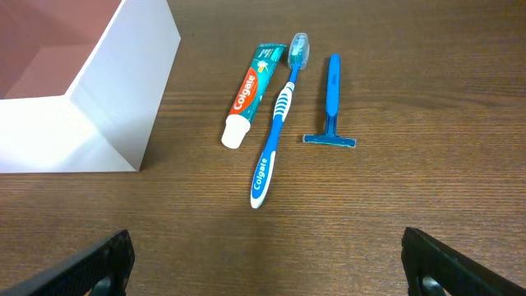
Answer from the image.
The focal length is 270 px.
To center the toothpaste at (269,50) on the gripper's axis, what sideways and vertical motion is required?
Go 0.8 centimetres to the right and 4.6 centimetres up.
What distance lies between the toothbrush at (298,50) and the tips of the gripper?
Around 22.3 centimetres, I'd say.
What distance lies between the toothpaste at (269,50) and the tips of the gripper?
Around 24.0 centimetres, I'd say.
